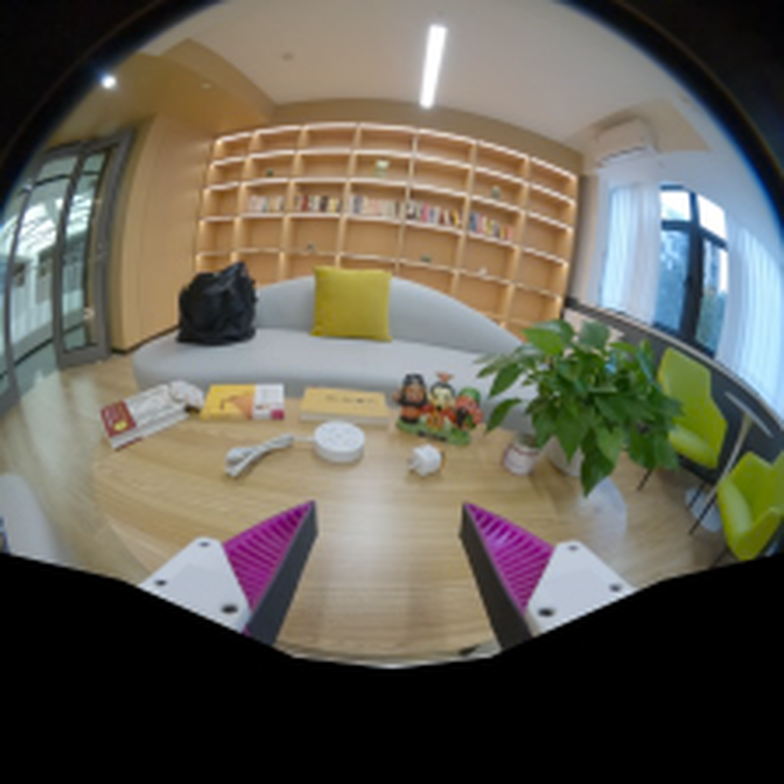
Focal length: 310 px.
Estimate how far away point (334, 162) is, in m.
2.347
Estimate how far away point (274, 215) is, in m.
2.427
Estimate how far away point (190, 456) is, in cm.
47.1
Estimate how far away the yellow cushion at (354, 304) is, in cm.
155.0
